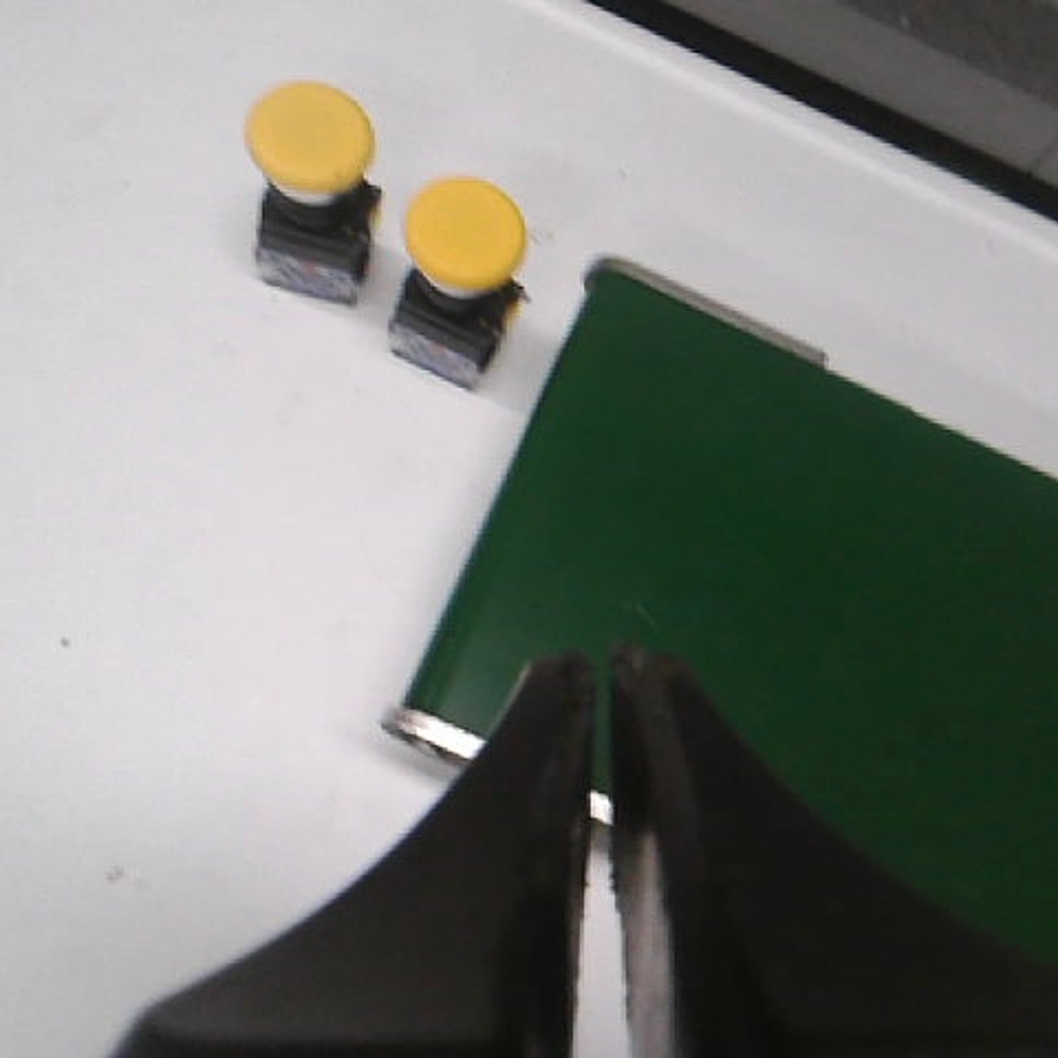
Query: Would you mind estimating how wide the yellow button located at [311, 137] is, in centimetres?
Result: Around 3.7 centimeters, I'd say.
